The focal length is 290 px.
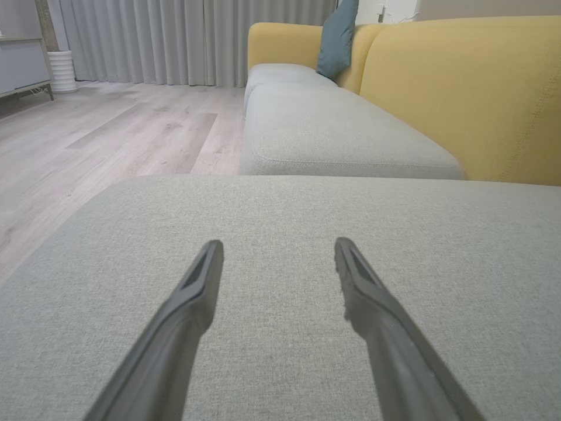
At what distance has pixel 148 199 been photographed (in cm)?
40.4

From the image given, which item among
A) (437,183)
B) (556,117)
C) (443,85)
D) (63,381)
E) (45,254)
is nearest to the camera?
(63,381)

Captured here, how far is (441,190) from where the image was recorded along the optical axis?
46.1 cm

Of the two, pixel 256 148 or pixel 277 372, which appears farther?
pixel 256 148

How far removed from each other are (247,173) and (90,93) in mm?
2922

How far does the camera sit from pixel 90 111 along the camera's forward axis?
2206 millimetres

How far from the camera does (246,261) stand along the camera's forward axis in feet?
0.951

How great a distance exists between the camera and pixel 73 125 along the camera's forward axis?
1.891m

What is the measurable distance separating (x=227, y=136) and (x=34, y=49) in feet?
6.001

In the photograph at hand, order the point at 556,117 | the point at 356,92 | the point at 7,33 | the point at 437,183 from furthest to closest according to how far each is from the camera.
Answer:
the point at 7,33, the point at 356,92, the point at 556,117, the point at 437,183

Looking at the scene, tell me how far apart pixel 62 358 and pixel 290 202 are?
0.951 feet

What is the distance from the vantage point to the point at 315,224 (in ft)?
1.152

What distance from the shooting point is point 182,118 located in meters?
2.180

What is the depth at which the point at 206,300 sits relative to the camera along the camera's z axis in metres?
0.081

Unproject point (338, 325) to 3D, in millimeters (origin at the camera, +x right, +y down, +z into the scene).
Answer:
(48, 96, 232)

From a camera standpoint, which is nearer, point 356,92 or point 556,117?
point 556,117

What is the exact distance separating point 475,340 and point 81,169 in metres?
1.577

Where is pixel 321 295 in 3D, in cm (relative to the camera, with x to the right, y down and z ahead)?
(3.8, 7.7, 25.6)

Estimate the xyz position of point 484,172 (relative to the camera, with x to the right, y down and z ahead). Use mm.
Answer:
(512, -96, 715)

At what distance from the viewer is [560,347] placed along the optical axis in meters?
0.224

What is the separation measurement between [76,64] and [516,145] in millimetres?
4288

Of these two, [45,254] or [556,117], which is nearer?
[45,254]

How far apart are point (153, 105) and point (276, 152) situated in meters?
2.244
